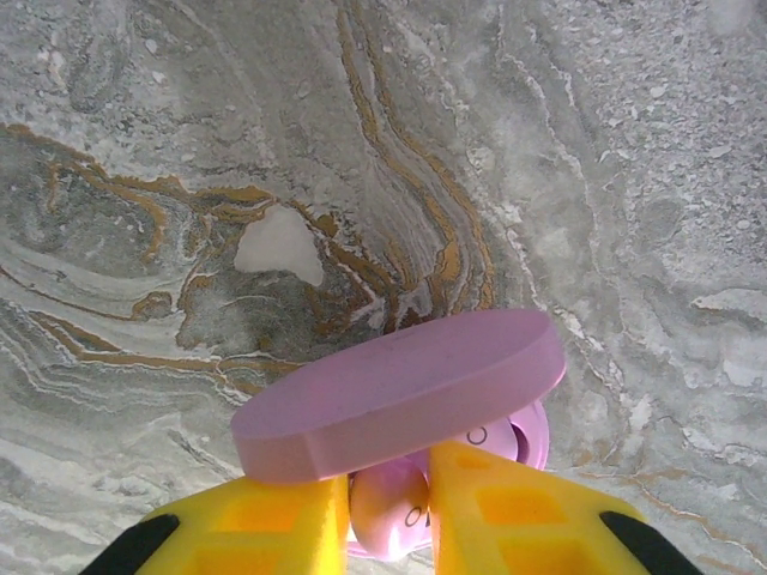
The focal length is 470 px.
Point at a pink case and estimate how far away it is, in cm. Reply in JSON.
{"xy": [535, 434], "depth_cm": 10.8}
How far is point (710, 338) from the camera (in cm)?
12.6
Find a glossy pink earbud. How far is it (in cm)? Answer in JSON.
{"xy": [390, 524], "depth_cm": 8.7}
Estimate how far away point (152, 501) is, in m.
0.12
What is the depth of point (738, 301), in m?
0.12
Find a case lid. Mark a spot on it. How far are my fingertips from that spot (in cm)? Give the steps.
Where the fingertips would meet: pixel (390, 465), depth ≈ 9.3 cm
Case lid: pixel (402, 389), depth ≈ 6.8 cm
Forward = object depth - fingertip depth = 6.8 - 9.3 = -2.5 cm
Right of the fingertips ≈ 0.1 cm
Down from the fingertips ≈ -2.1 cm
Total distance = √(forward² + right² + down²) = √((-2.5)² + 0.1² + (-2.1)²) = 3.3 cm
